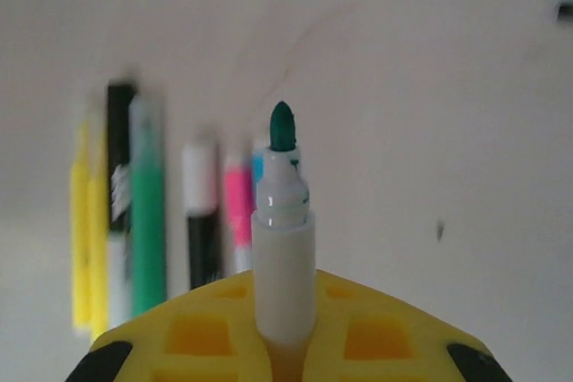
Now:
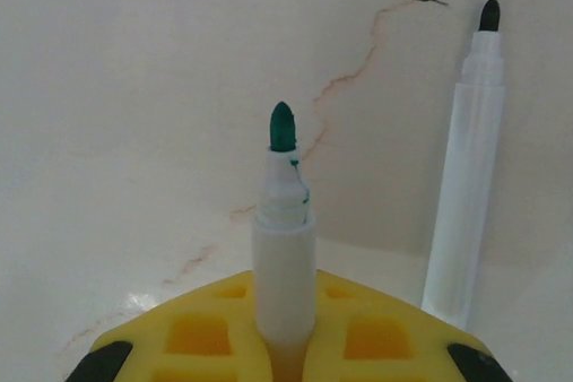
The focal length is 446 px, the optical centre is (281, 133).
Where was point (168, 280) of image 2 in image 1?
out of view
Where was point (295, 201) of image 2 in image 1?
moved
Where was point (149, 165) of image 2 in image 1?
out of view
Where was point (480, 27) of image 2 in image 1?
out of view
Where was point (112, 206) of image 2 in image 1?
out of view
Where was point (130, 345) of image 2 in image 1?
on the gripper
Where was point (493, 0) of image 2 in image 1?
out of view
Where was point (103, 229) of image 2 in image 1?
out of view
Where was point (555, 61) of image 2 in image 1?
out of view
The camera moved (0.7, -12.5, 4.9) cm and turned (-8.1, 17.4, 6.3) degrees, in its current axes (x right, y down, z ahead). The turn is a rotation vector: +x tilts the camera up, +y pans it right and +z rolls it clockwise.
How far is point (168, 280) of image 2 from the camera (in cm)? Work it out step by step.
In image 1: out of view, so can't triangulate
Estimated depth ≈ 11.6 cm
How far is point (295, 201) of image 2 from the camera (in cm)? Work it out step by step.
In image 1: it moved, so can't triangulate
Estimated depth ≈ 6.1 cm
